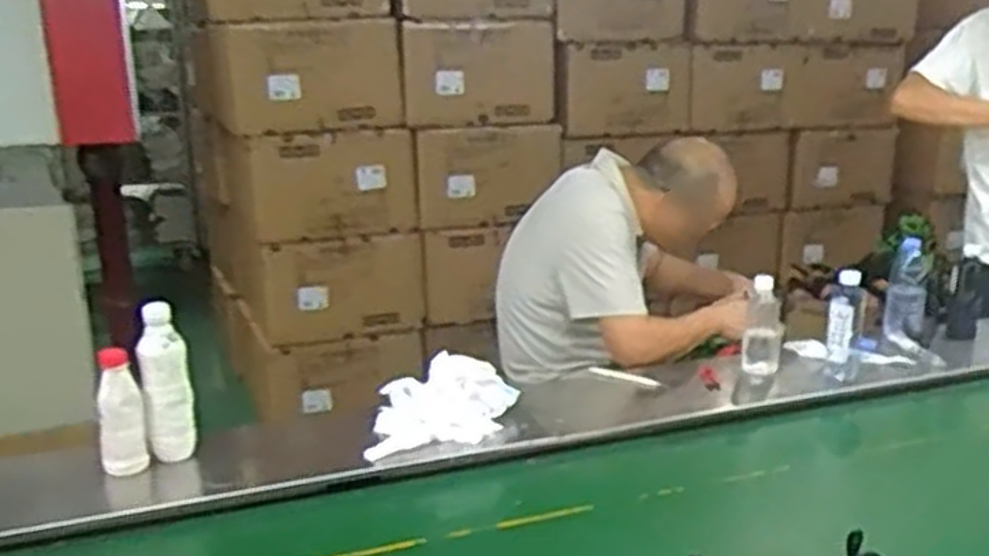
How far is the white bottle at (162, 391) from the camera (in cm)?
132.1
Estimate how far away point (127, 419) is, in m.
1.259
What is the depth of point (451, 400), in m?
1.388
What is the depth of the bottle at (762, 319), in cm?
171.2
